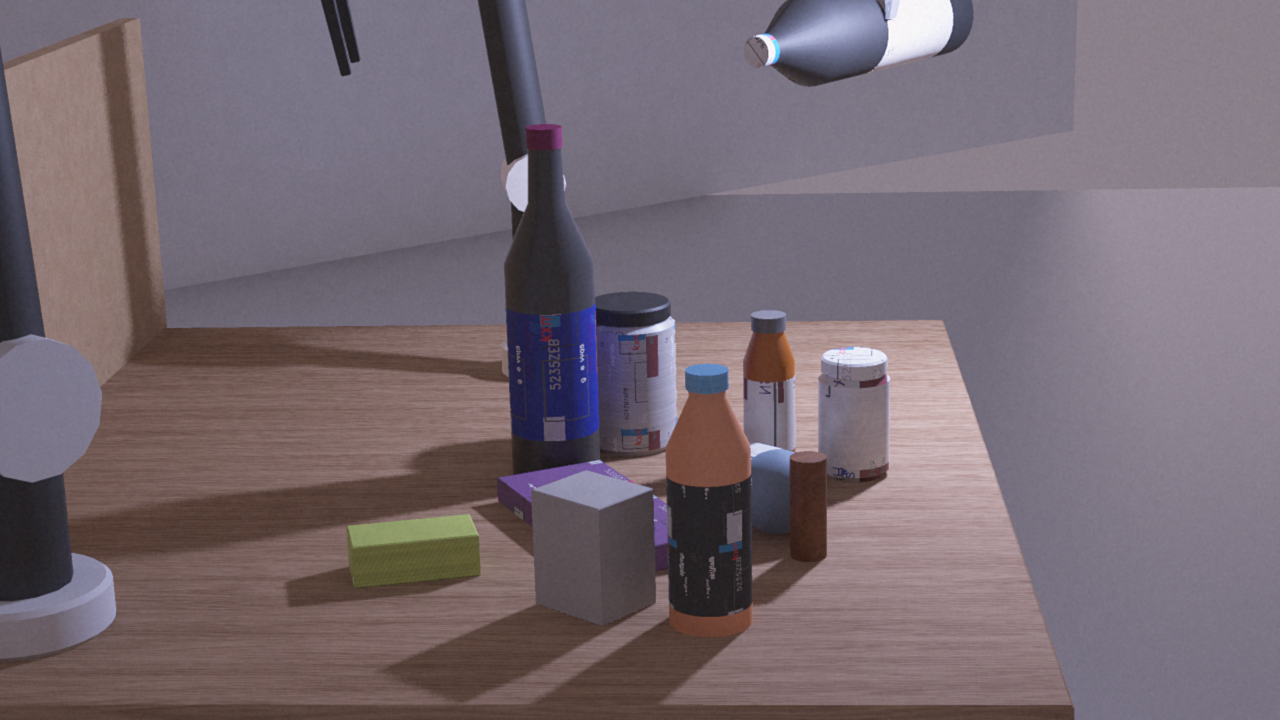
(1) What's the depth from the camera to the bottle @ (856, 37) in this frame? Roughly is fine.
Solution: approx. 7ft
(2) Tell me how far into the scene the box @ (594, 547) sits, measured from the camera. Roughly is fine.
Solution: approx. 5ft
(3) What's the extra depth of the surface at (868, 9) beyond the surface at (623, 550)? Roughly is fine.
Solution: approx. 2ft
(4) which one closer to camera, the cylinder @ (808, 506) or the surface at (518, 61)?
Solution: the cylinder @ (808, 506)
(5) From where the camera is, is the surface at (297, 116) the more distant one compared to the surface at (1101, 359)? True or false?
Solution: true
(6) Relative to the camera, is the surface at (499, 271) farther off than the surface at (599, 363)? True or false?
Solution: true
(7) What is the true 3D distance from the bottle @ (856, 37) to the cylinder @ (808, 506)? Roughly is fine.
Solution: approx. 2ft
